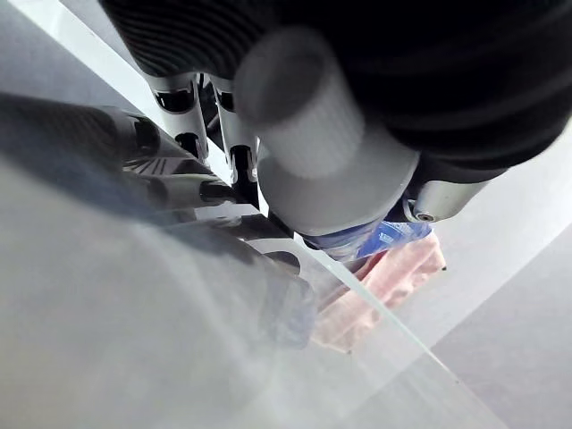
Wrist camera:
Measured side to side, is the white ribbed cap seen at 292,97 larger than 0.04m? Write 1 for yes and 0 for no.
0
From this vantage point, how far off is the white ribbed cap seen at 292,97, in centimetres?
4.7
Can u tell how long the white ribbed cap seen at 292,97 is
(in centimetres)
2.9
